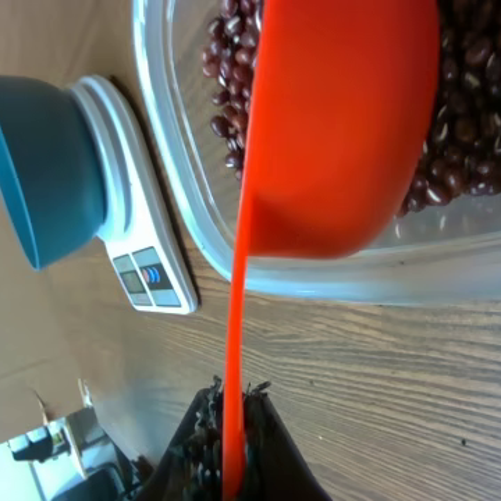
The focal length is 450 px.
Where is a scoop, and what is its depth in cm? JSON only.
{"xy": [348, 57], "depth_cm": 8.1}
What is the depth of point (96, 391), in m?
1.019
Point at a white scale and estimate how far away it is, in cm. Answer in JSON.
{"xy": [134, 231], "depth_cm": 39.2}
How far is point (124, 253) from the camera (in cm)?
43.8
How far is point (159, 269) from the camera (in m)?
0.378
